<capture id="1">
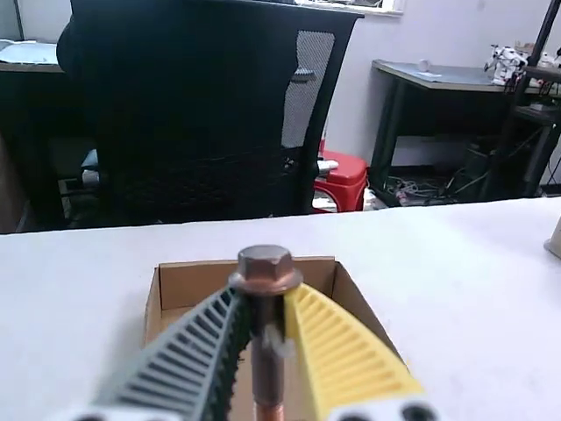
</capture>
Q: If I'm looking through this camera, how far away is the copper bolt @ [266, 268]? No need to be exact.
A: about 111 millimetres
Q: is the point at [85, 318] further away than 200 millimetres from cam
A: yes
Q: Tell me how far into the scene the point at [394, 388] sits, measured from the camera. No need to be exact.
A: about 83 millimetres
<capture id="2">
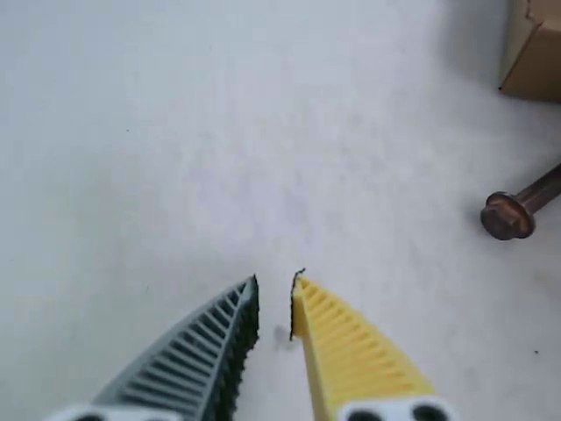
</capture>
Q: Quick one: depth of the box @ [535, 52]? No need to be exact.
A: about 163 millimetres
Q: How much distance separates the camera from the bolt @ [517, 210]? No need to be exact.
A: about 140 millimetres
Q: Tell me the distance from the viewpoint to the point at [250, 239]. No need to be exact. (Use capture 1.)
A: about 482 millimetres
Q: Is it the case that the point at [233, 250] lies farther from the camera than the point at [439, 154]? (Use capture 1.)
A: no
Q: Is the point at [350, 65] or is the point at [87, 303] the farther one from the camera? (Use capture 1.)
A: the point at [350, 65]
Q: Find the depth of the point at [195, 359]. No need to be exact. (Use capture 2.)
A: about 92 millimetres
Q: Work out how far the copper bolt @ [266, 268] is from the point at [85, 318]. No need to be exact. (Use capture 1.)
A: about 267 millimetres
